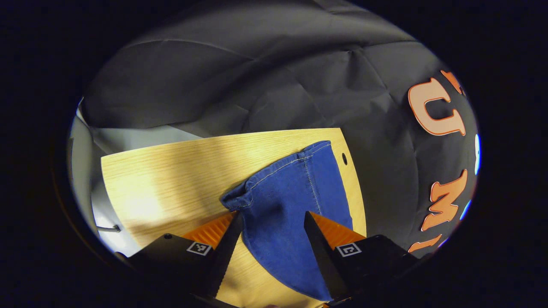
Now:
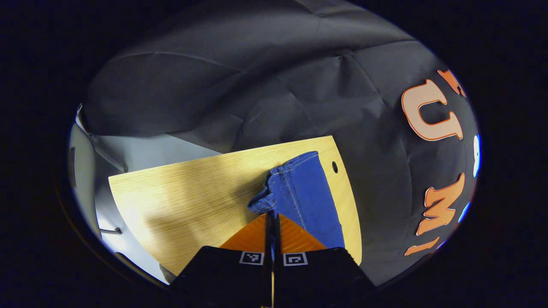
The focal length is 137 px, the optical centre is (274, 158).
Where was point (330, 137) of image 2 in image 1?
[338, 129]
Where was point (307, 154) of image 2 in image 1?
[321, 142]
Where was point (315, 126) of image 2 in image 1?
[323, 118]
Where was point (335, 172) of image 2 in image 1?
[345, 164]
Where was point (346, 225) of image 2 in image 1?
[355, 218]
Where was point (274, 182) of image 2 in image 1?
[293, 169]
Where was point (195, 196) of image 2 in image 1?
[212, 181]
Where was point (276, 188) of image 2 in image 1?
[296, 176]
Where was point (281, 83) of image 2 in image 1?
[290, 74]
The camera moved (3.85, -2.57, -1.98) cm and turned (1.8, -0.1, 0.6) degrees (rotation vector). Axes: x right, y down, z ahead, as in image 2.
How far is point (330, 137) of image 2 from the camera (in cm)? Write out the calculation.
In image 1: (338, 129)
Lens distortion: too large to triangulate
Estimated depth ≈ 66.9 cm
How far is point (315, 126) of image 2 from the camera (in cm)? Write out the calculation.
In image 1: (323, 118)
Lens distortion: too large to triangulate
Estimated depth ≈ 70.2 cm
